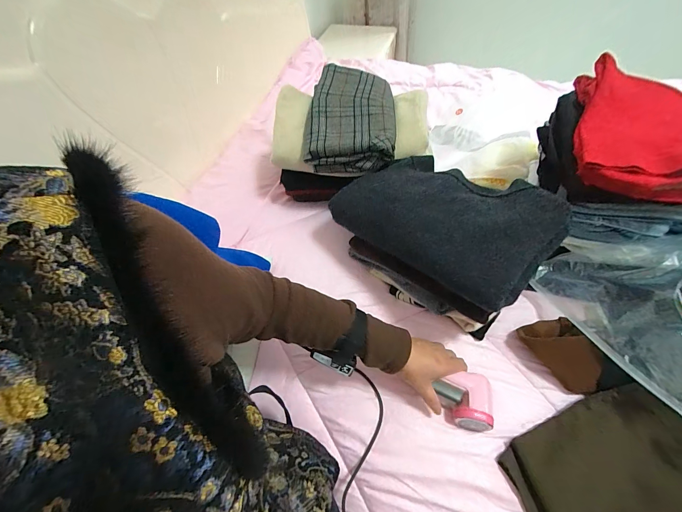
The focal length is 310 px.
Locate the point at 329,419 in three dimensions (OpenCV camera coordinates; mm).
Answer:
(-19, 262, 494)

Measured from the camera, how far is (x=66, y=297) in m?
0.121

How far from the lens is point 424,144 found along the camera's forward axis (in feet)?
2.088

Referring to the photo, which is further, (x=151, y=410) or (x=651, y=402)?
(x=651, y=402)

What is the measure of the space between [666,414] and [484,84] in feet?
3.667

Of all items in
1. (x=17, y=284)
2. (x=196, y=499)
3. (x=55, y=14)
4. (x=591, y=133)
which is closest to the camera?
(x=17, y=284)

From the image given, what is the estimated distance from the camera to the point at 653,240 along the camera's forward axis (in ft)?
1.632

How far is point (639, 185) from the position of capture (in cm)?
43.2

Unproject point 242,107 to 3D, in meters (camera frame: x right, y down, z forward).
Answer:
(-0.324, -0.491, 1.019)

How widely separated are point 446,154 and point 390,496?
774 millimetres

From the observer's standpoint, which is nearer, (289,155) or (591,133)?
(591,133)

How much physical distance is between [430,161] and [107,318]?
611 millimetres

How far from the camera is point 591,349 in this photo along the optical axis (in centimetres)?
47.3

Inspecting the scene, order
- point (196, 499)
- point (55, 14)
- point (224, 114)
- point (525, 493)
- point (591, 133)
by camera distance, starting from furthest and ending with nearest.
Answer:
point (224, 114) > point (55, 14) > point (591, 133) > point (525, 493) > point (196, 499)

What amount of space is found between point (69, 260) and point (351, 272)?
0.534 metres

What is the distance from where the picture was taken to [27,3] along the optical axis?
545 mm

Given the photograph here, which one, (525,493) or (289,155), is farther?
(289,155)

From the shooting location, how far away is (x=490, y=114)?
102.0cm

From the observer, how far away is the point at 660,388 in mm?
412

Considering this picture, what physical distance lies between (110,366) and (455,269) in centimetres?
41.3

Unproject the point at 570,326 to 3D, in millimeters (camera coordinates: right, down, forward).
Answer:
(388, 118, 520)

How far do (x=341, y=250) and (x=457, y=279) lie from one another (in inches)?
11.07

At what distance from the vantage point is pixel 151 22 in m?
0.690
